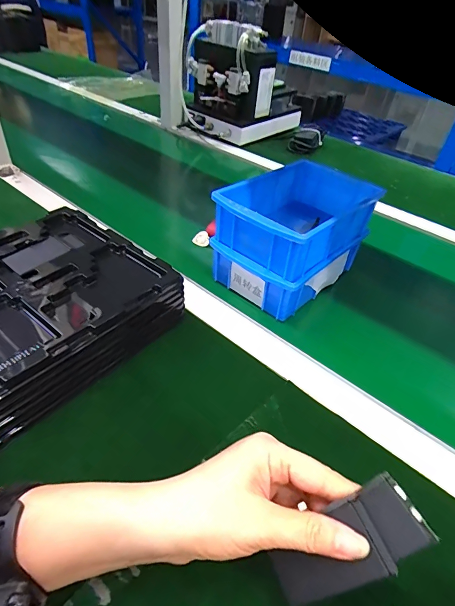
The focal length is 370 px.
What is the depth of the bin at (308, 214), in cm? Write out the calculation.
Opposite edges: (211, 194), (384, 194)
True span ≈ 22.3 cm
Span in the image = 384 - 211 = 173 px
Distance = focal length * true span / span in the image = 370 * 22.3 / 173 = 47.7 cm
